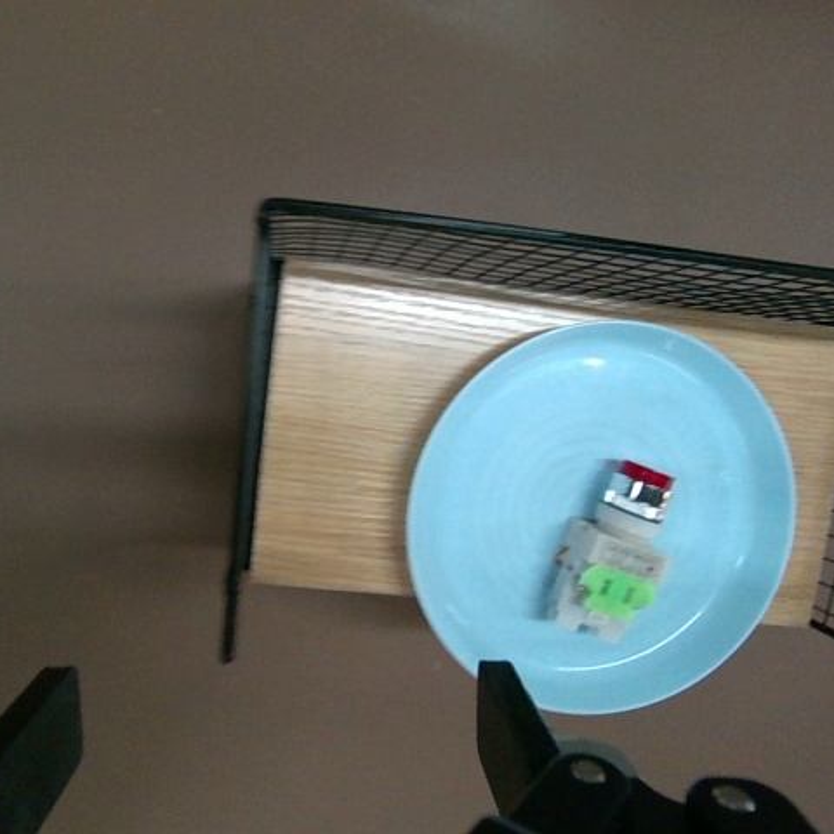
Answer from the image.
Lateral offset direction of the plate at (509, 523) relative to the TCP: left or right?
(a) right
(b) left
a
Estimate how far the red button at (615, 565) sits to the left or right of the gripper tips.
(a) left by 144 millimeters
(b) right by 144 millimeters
b
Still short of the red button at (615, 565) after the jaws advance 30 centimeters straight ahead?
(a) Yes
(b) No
b
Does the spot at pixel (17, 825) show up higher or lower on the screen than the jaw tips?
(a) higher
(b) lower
b
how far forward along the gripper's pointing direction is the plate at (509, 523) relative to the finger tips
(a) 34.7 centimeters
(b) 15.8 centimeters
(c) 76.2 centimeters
b
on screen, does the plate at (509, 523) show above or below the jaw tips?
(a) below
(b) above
b
